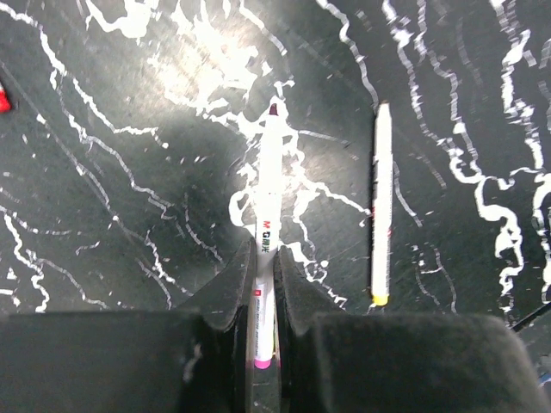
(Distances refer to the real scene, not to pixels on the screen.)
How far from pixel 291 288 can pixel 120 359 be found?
0.067 meters

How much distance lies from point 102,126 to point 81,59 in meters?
0.032

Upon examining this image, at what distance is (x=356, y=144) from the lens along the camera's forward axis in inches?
7.95

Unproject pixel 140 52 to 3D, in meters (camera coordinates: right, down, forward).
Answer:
(-0.063, -0.077, 0.165)

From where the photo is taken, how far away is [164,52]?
6.58 inches

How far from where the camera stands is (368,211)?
0.215 metres

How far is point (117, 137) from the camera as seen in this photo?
0.172 meters

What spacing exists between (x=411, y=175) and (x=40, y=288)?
22.7 centimetres

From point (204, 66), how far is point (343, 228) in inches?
4.89

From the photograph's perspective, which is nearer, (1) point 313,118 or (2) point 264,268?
(2) point 264,268

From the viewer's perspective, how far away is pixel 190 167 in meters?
0.183

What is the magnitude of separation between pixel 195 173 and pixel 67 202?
0.221 feet

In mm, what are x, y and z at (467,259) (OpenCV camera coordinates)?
(144, 37, 243)

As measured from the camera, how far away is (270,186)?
0.127 m

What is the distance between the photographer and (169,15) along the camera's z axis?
0.536 ft

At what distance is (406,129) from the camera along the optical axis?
20.7 cm

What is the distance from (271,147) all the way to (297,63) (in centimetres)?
8.4

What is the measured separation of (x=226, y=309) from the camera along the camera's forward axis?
80 mm

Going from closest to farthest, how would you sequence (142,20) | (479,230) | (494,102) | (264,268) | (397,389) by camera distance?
(397,389) → (264,268) → (142,20) → (494,102) → (479,230)

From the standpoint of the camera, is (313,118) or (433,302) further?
(433,302)

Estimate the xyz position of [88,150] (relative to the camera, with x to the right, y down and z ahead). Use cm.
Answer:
(-9.2, -3.0, 17.0)

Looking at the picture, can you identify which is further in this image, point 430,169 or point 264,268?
point 430,169

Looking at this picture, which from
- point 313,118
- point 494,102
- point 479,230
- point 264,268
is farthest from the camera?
point 479,230
